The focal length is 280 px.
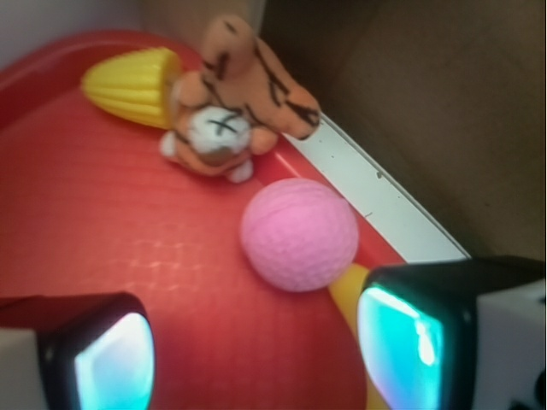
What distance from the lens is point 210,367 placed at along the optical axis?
0.104 meters

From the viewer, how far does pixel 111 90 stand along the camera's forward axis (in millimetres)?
114

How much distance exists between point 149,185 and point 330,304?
3.70 inches

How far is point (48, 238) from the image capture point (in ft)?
0.353

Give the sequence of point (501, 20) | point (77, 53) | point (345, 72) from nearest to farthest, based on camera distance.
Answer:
point (501, 20) → point (77, 53) → point (345, 72)

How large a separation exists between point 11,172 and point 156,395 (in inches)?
4.32

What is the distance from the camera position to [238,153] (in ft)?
0.354

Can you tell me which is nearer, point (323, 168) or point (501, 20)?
point (501, 20)

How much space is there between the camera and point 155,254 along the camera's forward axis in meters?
0.114

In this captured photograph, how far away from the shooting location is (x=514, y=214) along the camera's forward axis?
0.125m

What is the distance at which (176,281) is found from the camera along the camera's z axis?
0.112 meters

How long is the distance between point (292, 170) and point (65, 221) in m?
0.097

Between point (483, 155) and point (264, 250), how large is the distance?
11.3 cm

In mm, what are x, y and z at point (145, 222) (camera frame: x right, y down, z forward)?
(-48, 6, 117)

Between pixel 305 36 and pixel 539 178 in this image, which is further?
pixel 305 36

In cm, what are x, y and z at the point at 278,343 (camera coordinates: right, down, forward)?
(0.7, 5.4, 11.1)

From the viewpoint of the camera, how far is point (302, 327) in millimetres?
115

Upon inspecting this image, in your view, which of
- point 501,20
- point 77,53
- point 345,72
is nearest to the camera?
point 501,20

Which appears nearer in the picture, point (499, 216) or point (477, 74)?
point (477, 74)

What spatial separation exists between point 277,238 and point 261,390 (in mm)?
61

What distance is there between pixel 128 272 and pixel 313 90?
0.150 metres

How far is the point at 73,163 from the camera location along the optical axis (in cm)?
12.0

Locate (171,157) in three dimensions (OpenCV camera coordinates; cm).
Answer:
(-3.8, -2.2, 12.0)
